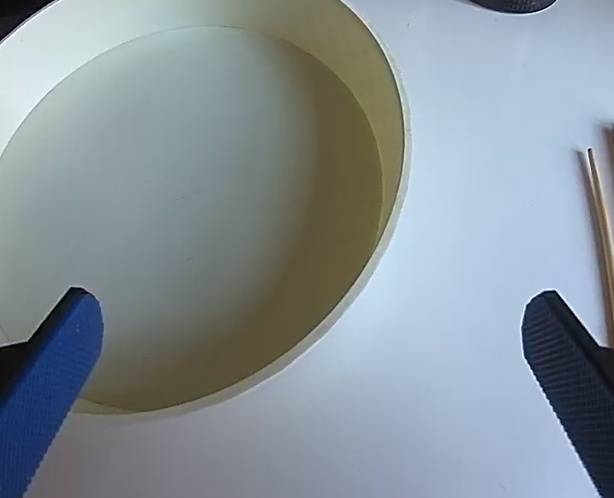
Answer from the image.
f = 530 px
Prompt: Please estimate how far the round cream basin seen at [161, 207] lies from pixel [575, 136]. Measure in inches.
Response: 10.7 inches

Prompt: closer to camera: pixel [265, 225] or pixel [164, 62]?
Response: pixel [265, 225]

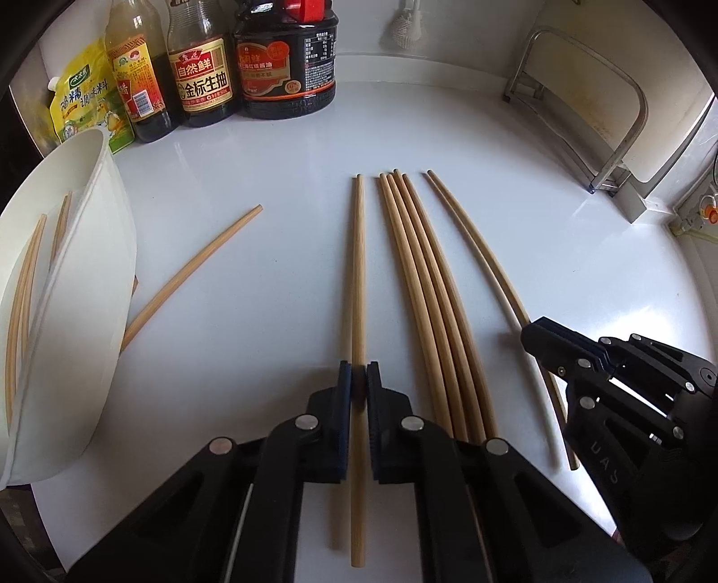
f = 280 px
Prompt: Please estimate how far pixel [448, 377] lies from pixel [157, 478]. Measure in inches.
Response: 6.8 inches

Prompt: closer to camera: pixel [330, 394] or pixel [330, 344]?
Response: pixel [330, 394]

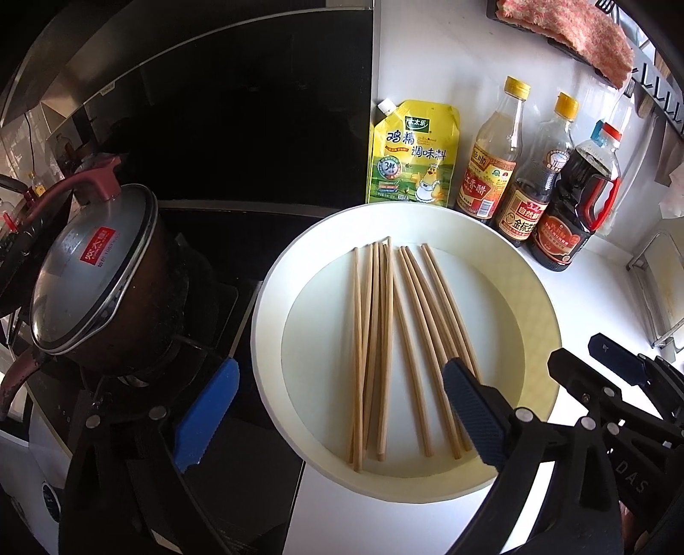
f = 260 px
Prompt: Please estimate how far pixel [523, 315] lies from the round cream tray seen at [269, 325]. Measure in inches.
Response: 10.8 inches

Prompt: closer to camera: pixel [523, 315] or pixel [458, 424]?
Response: pixel [458, 424]

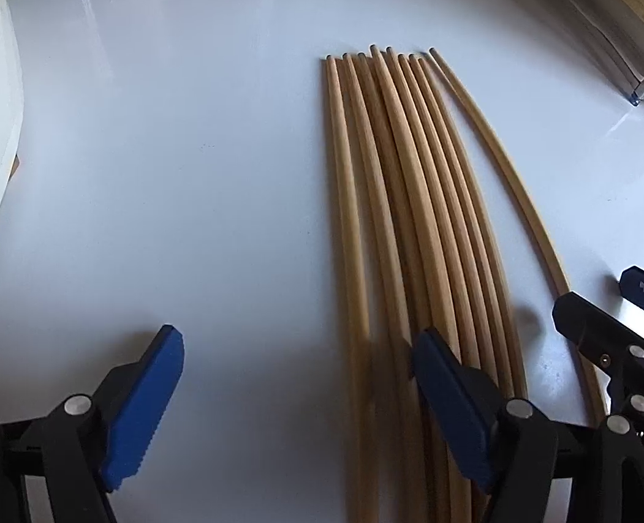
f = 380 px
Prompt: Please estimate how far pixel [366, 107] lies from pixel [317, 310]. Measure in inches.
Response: 4.0 inches

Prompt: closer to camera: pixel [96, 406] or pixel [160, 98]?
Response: pixel [96, 406]

